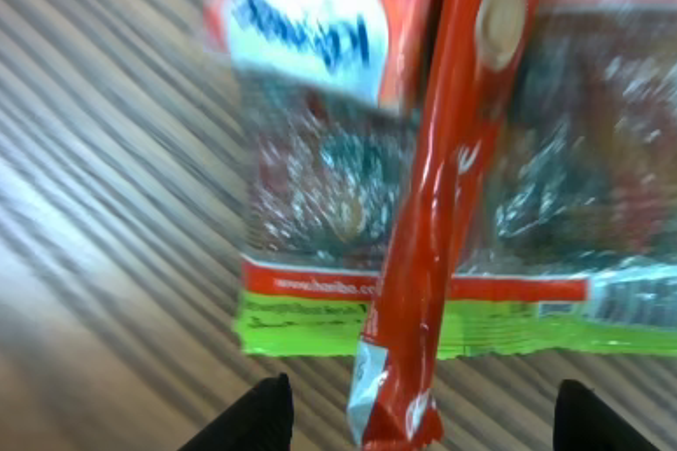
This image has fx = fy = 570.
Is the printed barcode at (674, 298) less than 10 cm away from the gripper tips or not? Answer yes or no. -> Yes.
